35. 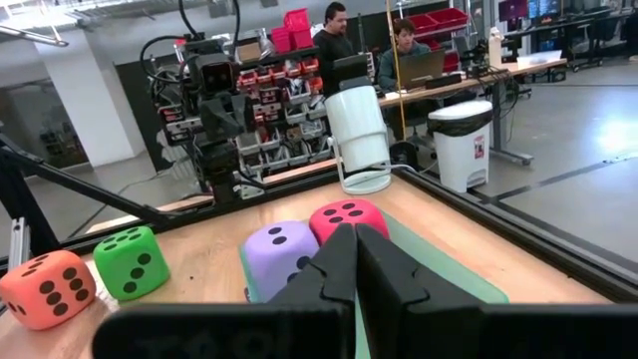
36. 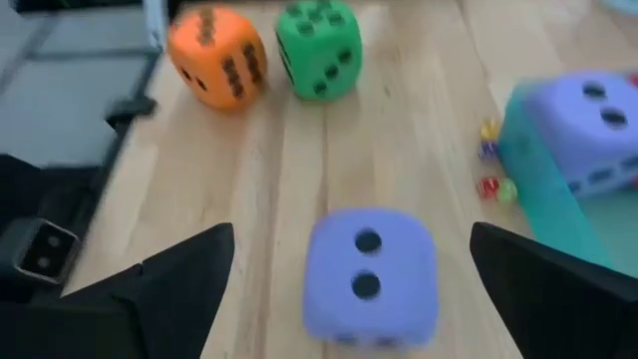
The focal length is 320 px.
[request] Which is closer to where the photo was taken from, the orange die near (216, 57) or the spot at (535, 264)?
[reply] Closer: the spot at (535, 264)
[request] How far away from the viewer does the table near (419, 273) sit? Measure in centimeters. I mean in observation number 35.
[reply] About 7.0 cm from the camera.
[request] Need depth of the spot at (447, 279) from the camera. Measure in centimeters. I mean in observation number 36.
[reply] 26.3 cm or so.
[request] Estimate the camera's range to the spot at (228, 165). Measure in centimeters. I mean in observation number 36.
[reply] That's 33.8 cm.
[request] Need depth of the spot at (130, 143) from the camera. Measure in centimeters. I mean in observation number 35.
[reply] The depth is 505.5 cm.
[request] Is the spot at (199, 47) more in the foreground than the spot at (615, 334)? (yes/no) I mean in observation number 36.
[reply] no
